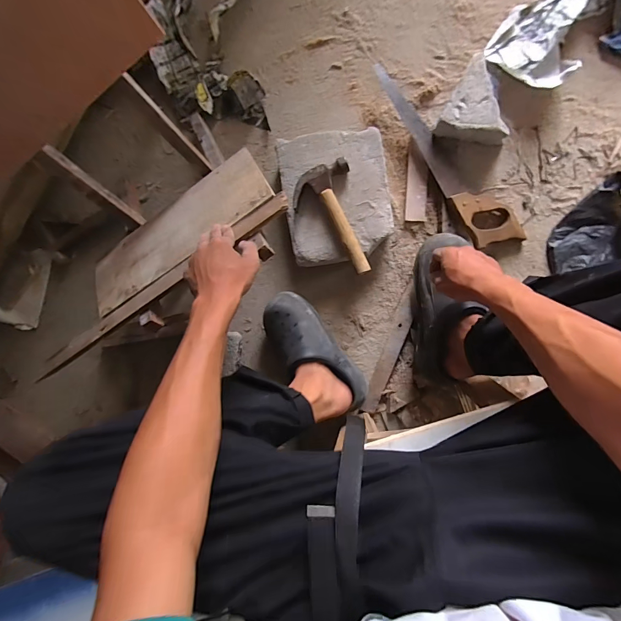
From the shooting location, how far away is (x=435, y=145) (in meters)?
0.659

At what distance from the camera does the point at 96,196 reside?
0.587m

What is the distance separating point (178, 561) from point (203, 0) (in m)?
1.016

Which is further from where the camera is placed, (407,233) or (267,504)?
(407,233)

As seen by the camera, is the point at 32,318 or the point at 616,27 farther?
the point at 32,318

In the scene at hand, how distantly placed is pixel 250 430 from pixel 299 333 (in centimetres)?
22.5

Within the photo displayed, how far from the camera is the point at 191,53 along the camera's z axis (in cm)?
75.3

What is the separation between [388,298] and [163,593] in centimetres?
59.5

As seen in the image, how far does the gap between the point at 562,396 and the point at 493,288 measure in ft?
0.480

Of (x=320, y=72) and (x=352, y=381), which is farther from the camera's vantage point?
(x=320, y=72)

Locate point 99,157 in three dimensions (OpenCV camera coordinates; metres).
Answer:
(-0.491, -0.356, 0.798)

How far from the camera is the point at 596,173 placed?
25.36 inches

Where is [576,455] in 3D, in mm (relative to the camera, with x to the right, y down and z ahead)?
(230, 125, 296)

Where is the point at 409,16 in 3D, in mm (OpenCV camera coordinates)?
(198, -590, 687)

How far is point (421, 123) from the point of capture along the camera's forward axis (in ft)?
2.180

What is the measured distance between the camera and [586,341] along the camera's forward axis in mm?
287

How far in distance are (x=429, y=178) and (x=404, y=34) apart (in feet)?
0.982

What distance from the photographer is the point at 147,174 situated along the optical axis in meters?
0.812

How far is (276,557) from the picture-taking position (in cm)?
35.5

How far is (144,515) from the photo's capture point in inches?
10.21

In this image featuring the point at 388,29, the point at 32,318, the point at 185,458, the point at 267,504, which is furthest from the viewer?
the point at 32,318

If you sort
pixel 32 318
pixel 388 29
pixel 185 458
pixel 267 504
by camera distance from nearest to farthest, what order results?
pixel 185 458 → pixel 267 504 → pixel 388 29 → pixel 32 318

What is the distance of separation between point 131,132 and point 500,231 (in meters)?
0.848
